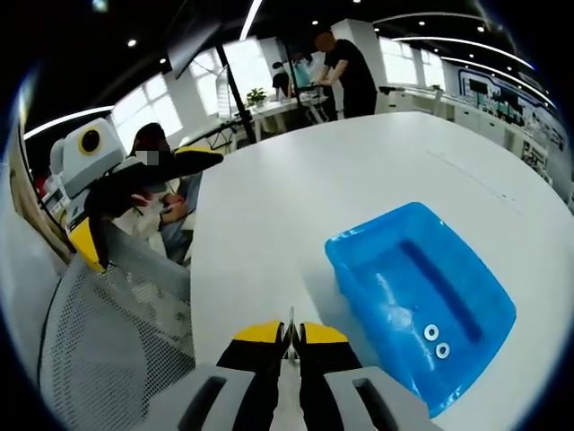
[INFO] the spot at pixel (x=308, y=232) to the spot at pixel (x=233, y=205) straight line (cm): 17
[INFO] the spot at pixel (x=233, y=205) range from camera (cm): 35
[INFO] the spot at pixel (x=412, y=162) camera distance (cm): 33
